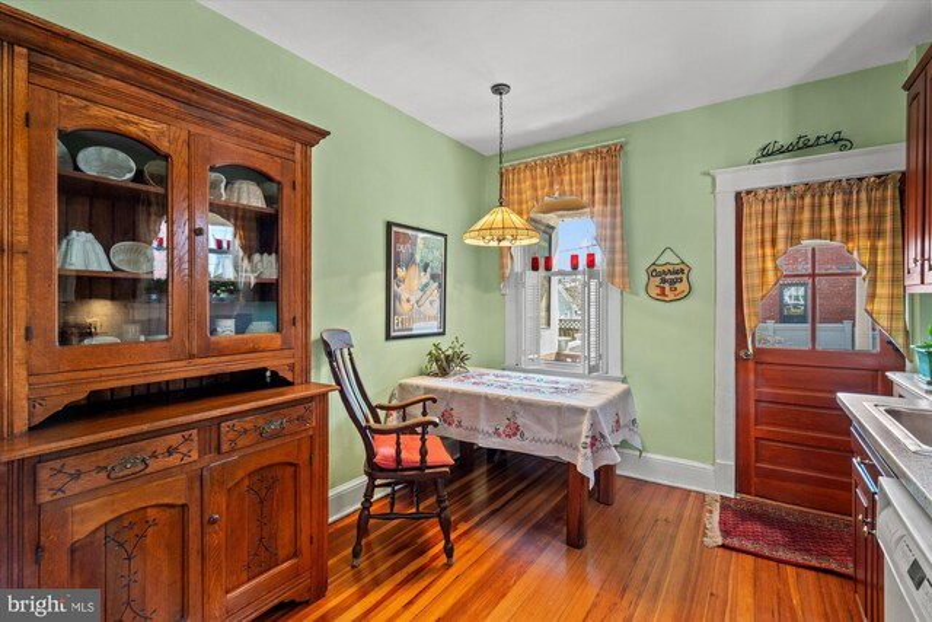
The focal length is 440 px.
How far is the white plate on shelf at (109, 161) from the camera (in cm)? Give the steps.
Endpoints: (76, 157), (136, 169)
Physical size: about 22.6 cm
Size in the image = sqrt((136 - 76)^2 + (169 - 157)^2) = 61 px
Depth = focal length * physical size / size in the image = 440 * 22.6 / 61 = 163.0 cm
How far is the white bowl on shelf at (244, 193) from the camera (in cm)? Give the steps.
Endpoints: (226, 189), (264, 196)
Physical size: about 17.6 cm
Size in the image = sqrt((264 - 226)^2 + (196 - 189)^2) = 39 px
Depth = focal length * physical size / size in the image = 440 * 17.6 / 39 = 198.6 cm
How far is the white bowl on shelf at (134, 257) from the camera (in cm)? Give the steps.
Endpoints: (109, 257), (154, 257)
Physical size: about 17.2 cm
Size in the image = 154 - 109 = 45 px
Depth = focal length * physical size / size in the image = 440 * 17.2 / 45 = 168.2 cm
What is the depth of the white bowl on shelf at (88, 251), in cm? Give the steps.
Endpoints: (58, 265), (111, 265)
Physical size: about 18.6 cm
Size in the image = 111 - 58 = 53 px
Depth = focal length * physical size / size in the image = 440 * 18.6 / 53 = 154.4 cm
